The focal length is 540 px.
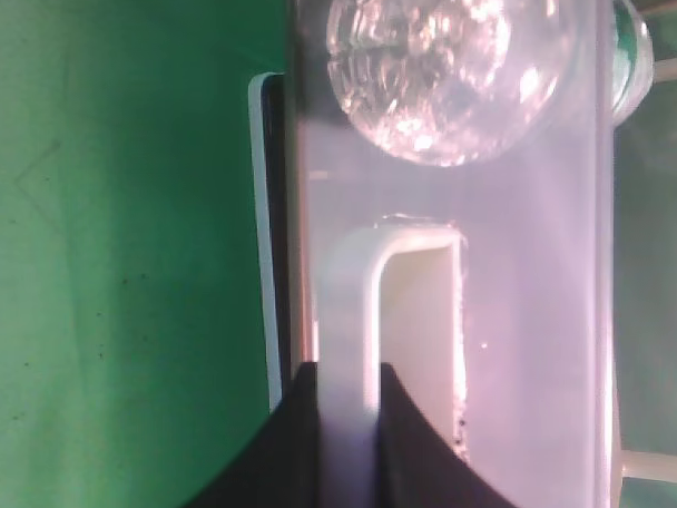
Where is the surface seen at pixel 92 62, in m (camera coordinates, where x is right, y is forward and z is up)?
(-0.126, 0.282, 0.098)

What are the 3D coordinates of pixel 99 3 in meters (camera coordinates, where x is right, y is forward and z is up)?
(-0.126, 0.288, 0.132)

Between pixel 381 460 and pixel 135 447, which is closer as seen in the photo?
pixel 381 460

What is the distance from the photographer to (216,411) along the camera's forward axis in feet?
1.119

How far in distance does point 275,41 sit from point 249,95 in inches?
2.41

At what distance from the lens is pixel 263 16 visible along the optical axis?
0.406 meters

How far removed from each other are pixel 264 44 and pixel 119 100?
0.480 ft

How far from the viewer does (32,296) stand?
25.0cm

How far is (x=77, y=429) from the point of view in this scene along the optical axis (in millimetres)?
265

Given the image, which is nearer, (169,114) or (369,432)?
(369,432)

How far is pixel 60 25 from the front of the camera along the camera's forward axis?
0.881ft

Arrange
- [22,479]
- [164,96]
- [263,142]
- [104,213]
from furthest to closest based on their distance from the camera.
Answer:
1. [263,142]
2. [164,96]
3. [104,213]
4. [22,479]

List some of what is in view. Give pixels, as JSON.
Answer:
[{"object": "drawer", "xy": [535, 323]}, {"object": "water bottle", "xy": [434, 66]}]

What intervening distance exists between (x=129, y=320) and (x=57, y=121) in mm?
105

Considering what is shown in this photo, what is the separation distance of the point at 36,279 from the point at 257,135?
0.180 metres

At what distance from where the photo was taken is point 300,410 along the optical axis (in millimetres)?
92

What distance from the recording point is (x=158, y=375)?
1.003ft

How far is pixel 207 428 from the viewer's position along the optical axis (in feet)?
1.096
